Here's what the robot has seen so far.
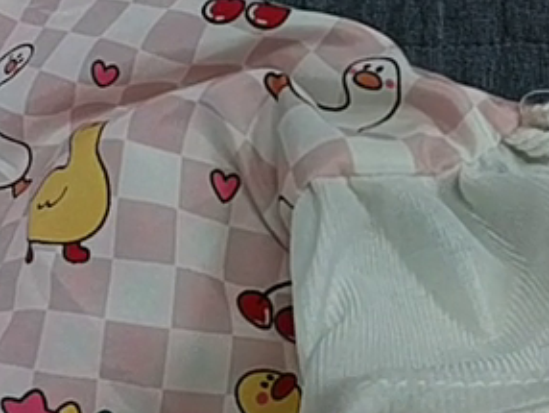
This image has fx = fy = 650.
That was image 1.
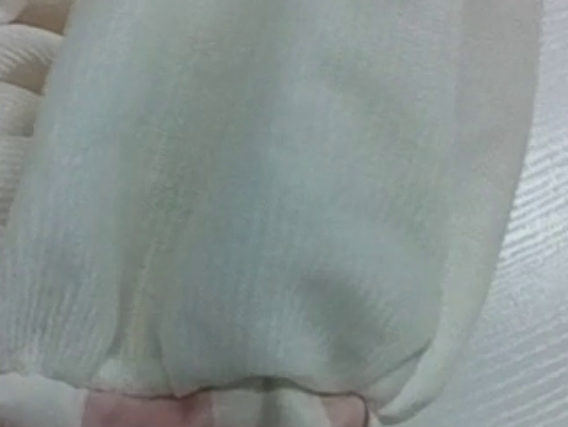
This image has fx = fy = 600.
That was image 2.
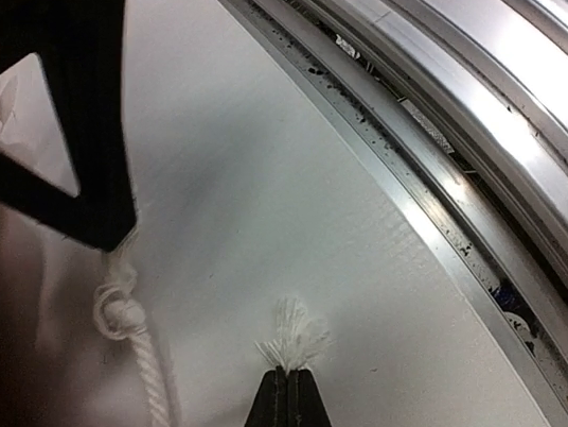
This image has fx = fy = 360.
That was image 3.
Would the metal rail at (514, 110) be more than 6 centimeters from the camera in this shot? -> yes
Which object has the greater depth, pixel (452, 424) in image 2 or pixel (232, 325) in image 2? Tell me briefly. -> Pixel (452, 424) in image 2 is the more distant one.
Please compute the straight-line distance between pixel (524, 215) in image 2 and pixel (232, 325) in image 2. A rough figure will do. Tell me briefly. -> About 17 centimeters.
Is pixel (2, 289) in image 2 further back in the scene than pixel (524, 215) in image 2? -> no
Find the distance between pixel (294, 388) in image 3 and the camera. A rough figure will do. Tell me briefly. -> About 9 centimeters from the camera.
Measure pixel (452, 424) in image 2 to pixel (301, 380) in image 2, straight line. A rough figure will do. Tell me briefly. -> Around 15 centimeters.
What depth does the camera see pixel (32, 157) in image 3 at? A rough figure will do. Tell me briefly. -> Its depth is about 17 centimeters.
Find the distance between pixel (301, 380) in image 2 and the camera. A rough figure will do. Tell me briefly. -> Depth: 7 centimeters.
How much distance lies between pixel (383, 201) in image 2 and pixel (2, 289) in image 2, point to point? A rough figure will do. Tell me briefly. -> approx 5 centimeters
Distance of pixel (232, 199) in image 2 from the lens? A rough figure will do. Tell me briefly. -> Roughly 7 centimeters from the viewpoint.
